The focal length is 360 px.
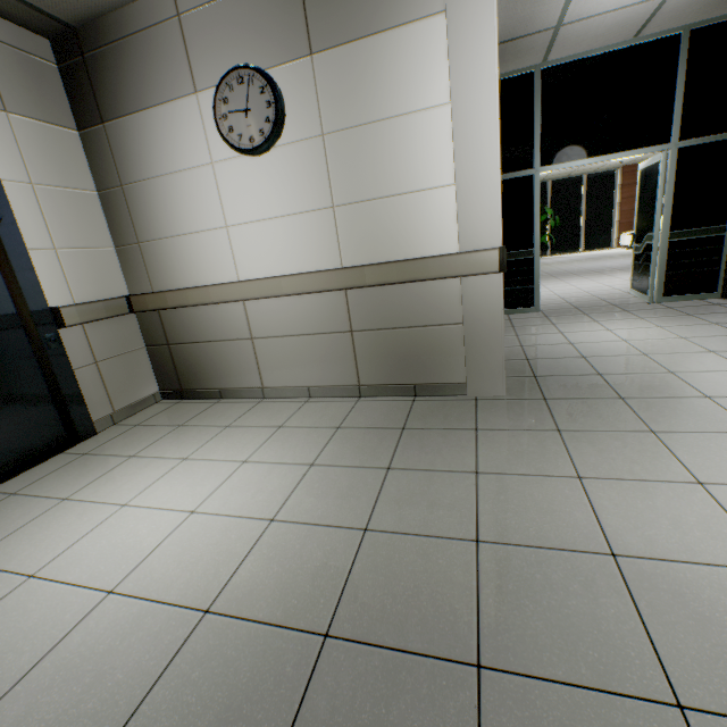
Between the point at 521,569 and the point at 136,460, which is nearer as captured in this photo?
the point at 521,569

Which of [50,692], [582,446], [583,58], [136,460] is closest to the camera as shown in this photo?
[50,692]

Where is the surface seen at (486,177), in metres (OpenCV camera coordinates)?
(0.84, -1.27, 2.48)

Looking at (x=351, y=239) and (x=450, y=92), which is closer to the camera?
(x=450, y=92)

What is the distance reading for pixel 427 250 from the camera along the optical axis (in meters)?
2.76

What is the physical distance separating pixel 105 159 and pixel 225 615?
3830mm

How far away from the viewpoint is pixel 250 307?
334 centimetres

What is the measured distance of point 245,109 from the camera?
2.73 metres

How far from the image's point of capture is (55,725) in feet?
3.60

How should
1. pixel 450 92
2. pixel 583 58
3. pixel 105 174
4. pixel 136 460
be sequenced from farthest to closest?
pixel 583 58 > pixel 105 174 > pixel 136 460 > pixel 450 92

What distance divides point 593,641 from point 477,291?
2135mm

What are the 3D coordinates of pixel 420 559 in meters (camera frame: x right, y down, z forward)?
(0.24, 0.81, 1.50)

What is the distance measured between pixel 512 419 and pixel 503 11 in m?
3.97

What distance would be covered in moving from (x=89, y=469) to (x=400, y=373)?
8.10ft

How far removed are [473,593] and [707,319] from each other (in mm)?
4701

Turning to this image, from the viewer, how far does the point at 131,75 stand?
297cm

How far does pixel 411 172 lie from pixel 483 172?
496 mm

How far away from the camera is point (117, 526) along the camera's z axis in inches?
77.8

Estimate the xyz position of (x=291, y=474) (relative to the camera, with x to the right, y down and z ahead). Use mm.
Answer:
(-445, 683, 2240)

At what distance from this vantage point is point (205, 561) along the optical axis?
1.65 metres

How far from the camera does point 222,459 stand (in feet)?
8.32

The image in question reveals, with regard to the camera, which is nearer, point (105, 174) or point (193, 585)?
point (193, 585)

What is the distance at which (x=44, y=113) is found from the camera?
9.89ft
